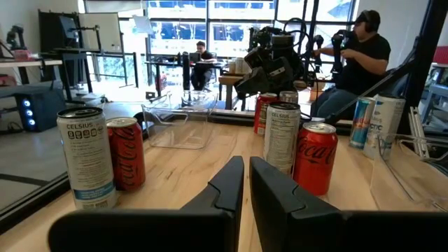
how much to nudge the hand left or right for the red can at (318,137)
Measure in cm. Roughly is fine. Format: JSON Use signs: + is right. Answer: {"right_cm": 14}
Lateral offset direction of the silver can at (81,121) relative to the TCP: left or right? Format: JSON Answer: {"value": "left"}
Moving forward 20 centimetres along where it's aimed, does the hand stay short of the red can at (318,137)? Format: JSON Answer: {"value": true}
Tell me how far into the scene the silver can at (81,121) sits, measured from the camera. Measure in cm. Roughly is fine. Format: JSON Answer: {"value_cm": 29}
